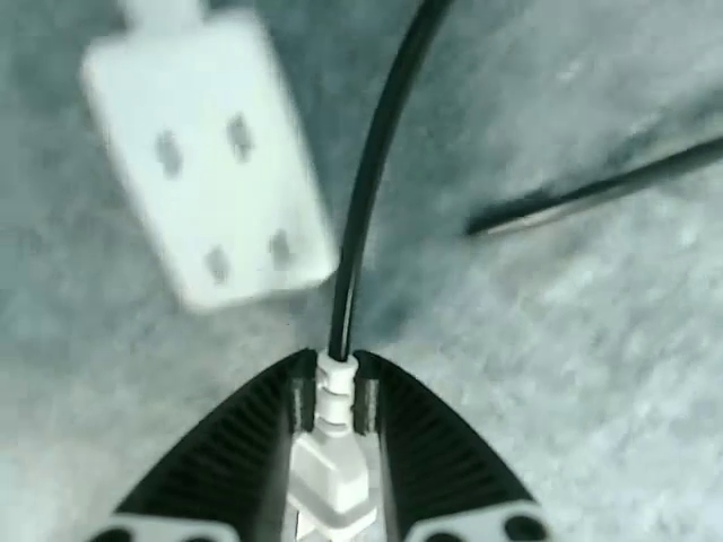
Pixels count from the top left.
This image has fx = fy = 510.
depth offset the spot at pixel (403, 378) relative to the white outlet socket near (209, 171) = 23 mm
depth offset the spot at pixel (144, 411) relative to the spot at pixel (349, 409) = 26 mm
viewer distance to the spot at pixel (669, 96) = 100 mm
the white two-prong plug near (330, 456) observed depth = 112 mm
the spot at pixel (391, 440) range from camera = 95 mm
